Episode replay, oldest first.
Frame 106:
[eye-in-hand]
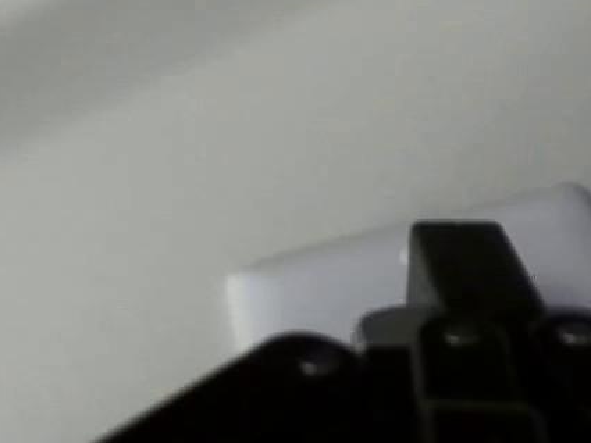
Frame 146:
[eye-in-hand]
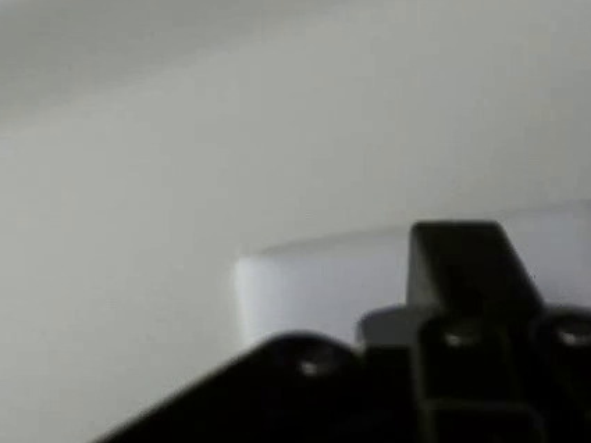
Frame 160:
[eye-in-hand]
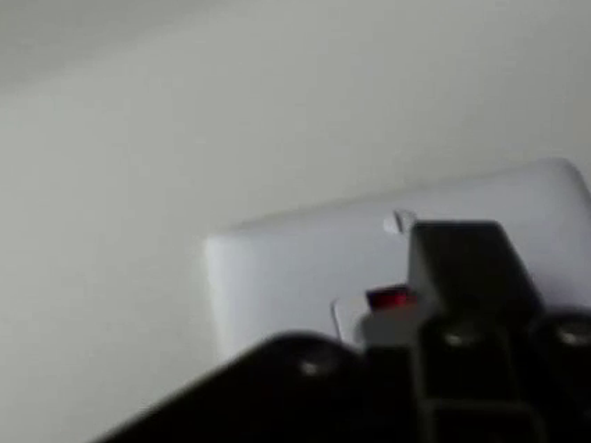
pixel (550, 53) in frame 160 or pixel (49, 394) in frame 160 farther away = pixel (550, 53) in frame 160
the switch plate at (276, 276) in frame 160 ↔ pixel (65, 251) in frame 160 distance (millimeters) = 47
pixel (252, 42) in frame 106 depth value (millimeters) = 244
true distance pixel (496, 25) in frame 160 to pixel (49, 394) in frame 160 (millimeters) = 122
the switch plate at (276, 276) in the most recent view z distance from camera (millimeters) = 181
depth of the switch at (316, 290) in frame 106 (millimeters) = 188
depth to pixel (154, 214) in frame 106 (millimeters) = 216
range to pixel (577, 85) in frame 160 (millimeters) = 212
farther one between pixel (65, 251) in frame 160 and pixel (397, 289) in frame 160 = pixel (65, 251) in frame 160
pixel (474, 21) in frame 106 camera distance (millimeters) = 235
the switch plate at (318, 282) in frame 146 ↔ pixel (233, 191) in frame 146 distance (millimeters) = 36
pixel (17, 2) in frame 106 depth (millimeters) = 272
